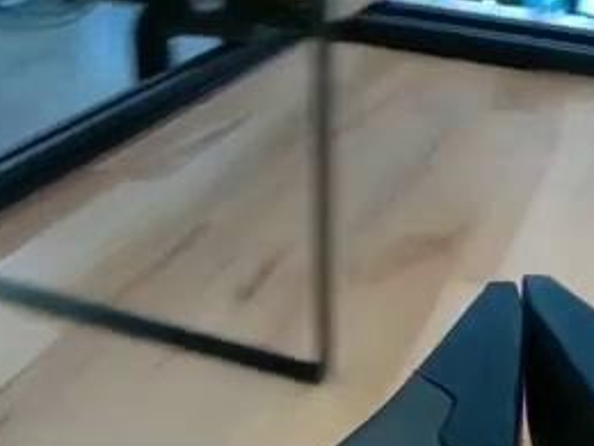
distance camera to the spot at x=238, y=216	40.7 cm
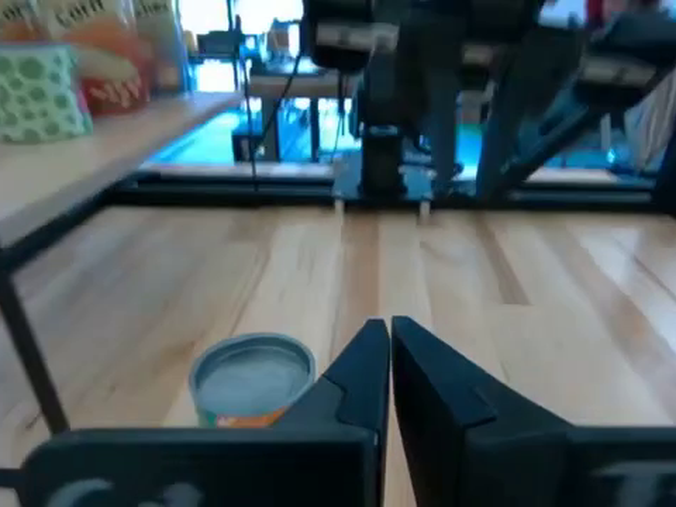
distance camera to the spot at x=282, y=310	39.4 cm
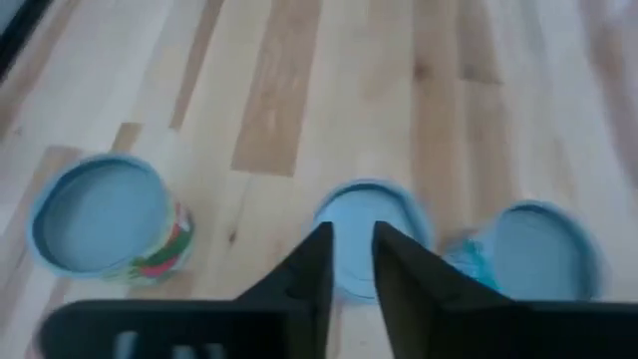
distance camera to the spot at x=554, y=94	27.8 cm
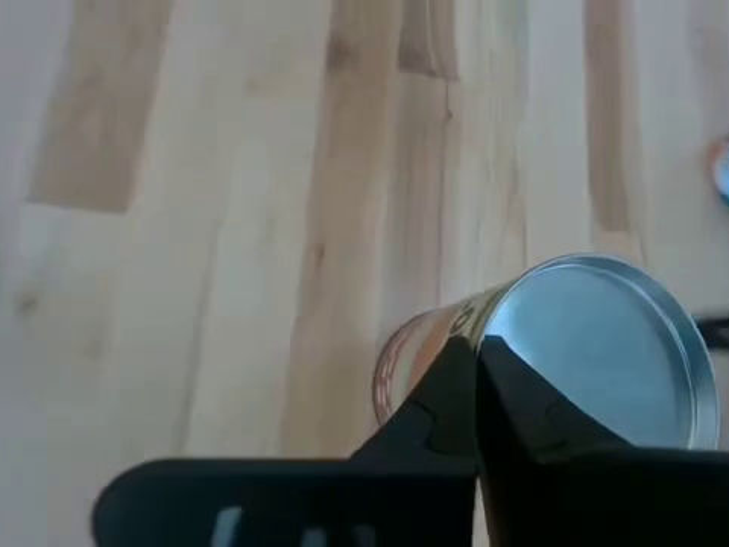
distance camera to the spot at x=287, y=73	28.4 cm
